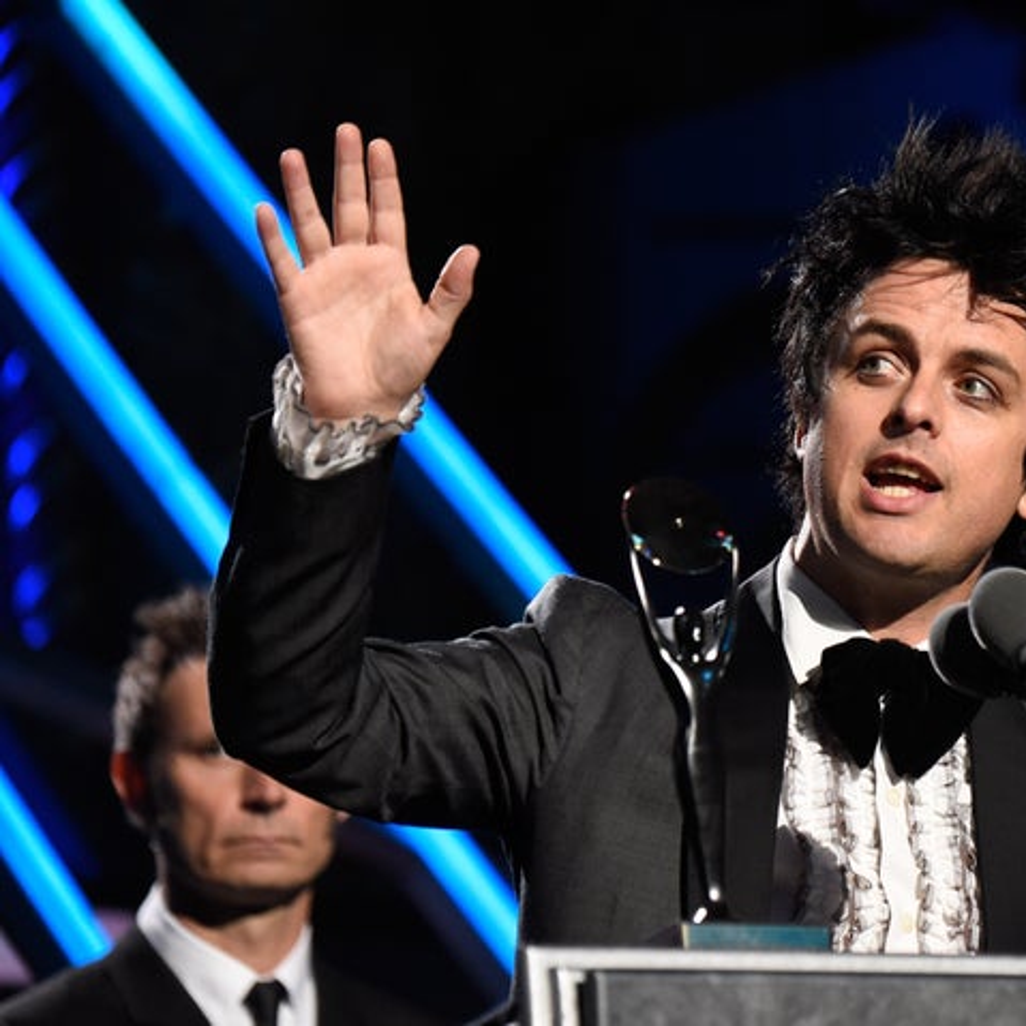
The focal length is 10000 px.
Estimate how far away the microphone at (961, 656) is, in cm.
539.6
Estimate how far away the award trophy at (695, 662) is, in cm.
534.7
